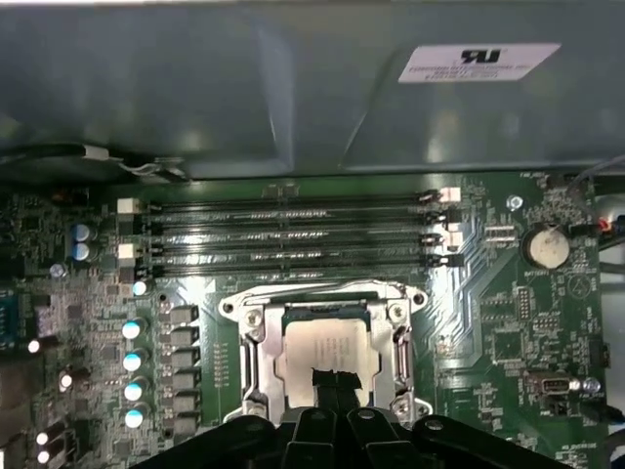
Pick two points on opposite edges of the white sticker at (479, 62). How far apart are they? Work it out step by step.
Actual span ≈ 3.0 cm
Edge pixels: (407, 64), (542, 61)
Apparent span = √((542 - 407)² + (64 - 61)²) = 135 px
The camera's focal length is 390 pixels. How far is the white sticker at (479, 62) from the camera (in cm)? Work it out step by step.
Distance = focal length × actual span / apparent span = 390 × 3.0 / 135 = 8.7 cm
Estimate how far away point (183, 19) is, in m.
0.071
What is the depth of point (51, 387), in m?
0.187
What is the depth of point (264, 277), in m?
0.192
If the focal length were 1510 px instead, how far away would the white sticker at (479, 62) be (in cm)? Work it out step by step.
Distance = focal length × actual span / apparent span = 1510 × 3.0 / 135 = 33.6 cm
